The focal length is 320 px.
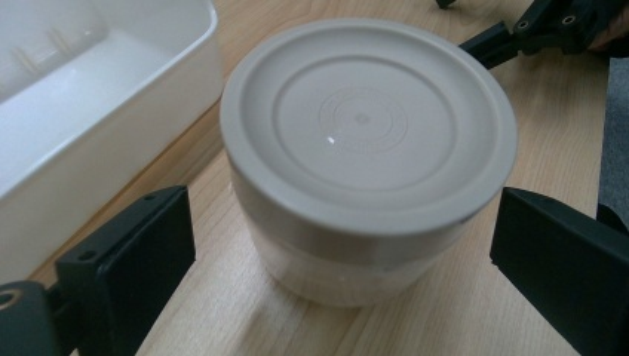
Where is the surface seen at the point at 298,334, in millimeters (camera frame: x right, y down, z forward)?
(-7, 66, 135)

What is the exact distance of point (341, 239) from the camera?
7.0 centimetres

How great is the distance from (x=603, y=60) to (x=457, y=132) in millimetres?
238

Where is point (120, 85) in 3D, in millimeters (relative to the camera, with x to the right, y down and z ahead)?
(-129, -62, 213)

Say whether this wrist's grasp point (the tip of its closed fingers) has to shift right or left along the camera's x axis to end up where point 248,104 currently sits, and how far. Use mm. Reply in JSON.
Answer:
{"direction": "left", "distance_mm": 28}

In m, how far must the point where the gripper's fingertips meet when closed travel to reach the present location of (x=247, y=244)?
0.065

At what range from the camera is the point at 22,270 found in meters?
0.133

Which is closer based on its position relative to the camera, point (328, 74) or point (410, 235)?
point (410, 235)

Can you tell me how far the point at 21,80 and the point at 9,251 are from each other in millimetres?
145

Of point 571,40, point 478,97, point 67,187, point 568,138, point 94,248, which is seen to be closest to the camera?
point 94,248

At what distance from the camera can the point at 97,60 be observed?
0.226 metres

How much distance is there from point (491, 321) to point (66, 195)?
0.188 metres

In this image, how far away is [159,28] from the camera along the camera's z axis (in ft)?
0.690

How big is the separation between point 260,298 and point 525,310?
0.118 metres

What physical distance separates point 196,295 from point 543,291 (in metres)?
0.129

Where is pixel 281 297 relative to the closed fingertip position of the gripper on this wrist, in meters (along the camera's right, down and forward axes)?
(-0.025, 0.046, 0.030)

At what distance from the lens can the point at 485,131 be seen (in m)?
0.085

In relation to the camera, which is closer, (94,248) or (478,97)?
(94,248)

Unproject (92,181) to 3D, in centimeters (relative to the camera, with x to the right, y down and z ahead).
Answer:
(-9.8, 0.1, 14.0)

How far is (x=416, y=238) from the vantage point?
70 mm

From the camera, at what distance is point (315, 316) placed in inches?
5.47

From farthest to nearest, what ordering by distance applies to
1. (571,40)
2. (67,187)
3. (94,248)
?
(571,40), (67,187), (94,248)

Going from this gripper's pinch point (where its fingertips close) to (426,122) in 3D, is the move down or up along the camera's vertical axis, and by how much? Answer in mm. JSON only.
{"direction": "up", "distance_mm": 23}

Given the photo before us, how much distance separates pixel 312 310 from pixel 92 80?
0.207m

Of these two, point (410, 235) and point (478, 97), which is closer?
point (410, 235)

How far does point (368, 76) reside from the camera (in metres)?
0.101

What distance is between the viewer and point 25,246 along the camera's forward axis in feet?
0.419
